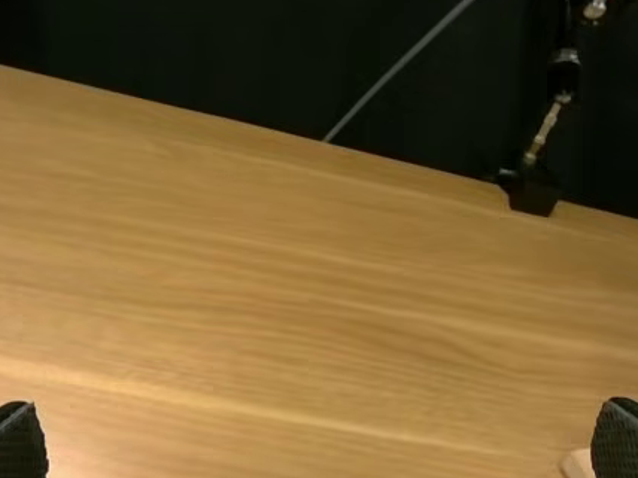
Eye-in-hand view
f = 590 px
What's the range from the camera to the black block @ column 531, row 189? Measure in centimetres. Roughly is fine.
60 cm
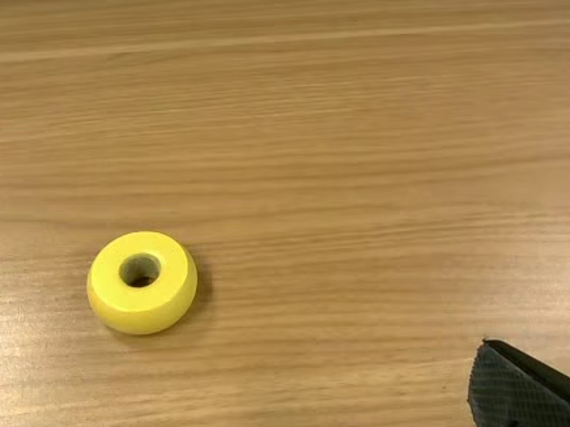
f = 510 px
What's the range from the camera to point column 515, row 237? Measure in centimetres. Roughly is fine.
28 cm
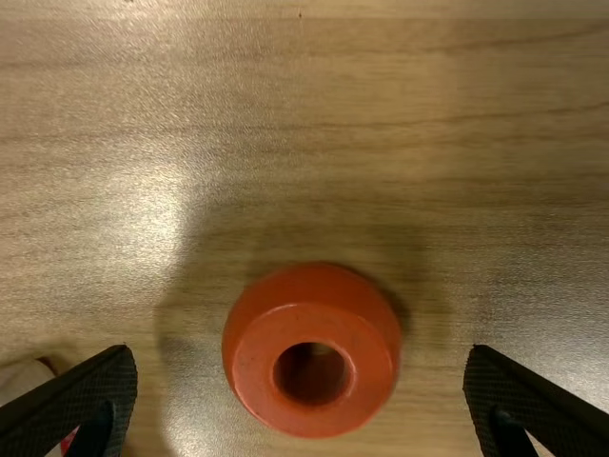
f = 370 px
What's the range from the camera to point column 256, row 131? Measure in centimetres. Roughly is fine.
9 cm
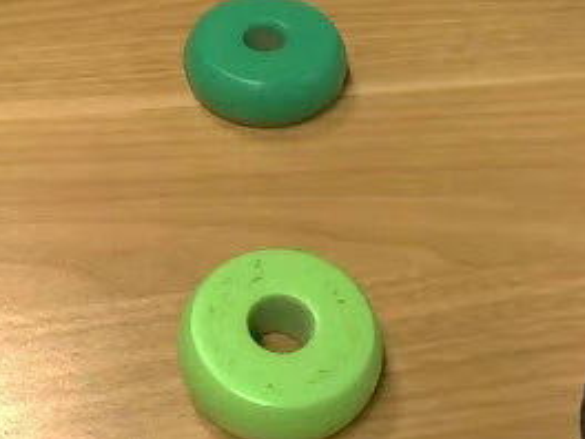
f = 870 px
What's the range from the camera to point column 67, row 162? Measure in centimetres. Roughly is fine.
29 cm
